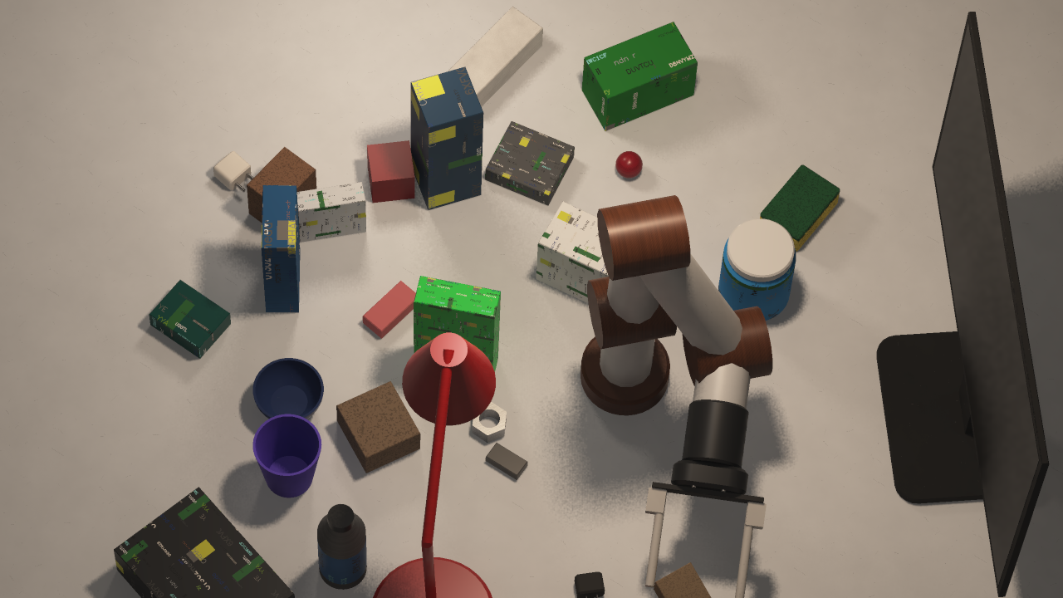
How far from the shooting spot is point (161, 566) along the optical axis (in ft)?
14.555

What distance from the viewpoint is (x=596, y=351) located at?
181.39 inches

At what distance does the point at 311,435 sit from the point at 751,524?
0.522m

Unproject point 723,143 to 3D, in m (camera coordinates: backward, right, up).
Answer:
(-4.787, 0.237, 0.192)

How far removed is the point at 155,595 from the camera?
442.0cm

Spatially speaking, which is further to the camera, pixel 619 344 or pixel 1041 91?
pixel 1041 91

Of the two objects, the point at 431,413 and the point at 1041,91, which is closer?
the point at 431,413

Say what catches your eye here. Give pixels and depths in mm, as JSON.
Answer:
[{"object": "cup", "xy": [287, 453], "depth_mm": 4563}, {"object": "box", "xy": [331, 212], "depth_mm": 4655}]

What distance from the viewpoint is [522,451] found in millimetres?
4582

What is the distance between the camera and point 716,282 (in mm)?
4695

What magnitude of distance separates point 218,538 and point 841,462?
0.740m

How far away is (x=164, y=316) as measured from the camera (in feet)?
15.162

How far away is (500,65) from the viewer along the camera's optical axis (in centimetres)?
478.2

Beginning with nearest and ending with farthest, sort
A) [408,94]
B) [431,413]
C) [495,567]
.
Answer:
1. [431,413]
2. [495,567]
3. [408,94]

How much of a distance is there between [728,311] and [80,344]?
2.606 ft

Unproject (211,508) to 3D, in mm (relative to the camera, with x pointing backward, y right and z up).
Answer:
(-4472, -368, -241)

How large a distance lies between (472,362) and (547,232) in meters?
0.472

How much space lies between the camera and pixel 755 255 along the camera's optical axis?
4.584 metres
